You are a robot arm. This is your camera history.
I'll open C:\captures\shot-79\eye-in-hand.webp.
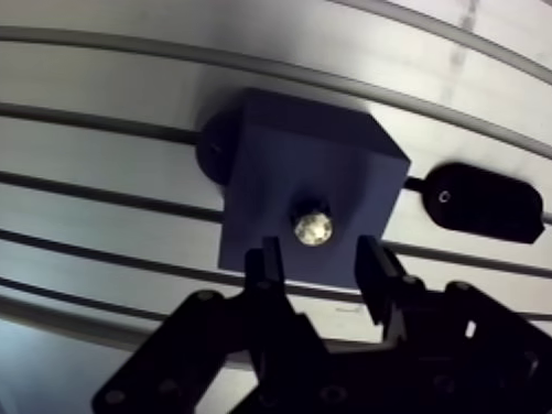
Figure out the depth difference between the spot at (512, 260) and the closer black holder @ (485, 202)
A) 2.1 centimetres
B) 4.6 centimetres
B
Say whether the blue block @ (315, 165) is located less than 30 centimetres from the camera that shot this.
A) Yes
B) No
A
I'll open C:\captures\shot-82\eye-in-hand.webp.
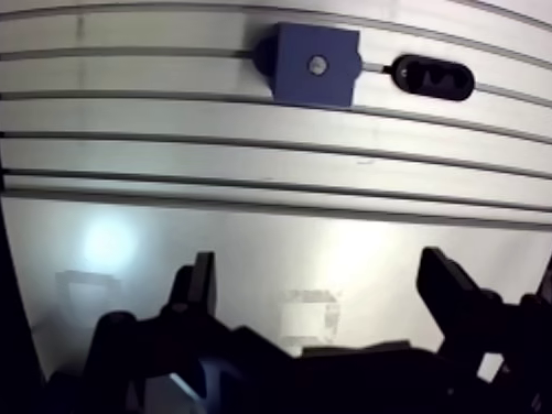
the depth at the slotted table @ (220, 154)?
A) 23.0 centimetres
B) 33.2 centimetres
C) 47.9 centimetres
C
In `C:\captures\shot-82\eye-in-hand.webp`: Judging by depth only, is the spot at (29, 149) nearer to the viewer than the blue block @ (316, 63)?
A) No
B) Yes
A
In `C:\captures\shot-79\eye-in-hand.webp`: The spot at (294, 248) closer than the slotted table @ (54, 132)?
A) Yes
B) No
A
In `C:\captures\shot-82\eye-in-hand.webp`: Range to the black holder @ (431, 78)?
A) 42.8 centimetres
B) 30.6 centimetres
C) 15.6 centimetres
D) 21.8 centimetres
A
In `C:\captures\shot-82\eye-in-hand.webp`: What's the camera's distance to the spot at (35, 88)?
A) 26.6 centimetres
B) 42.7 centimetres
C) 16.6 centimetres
B
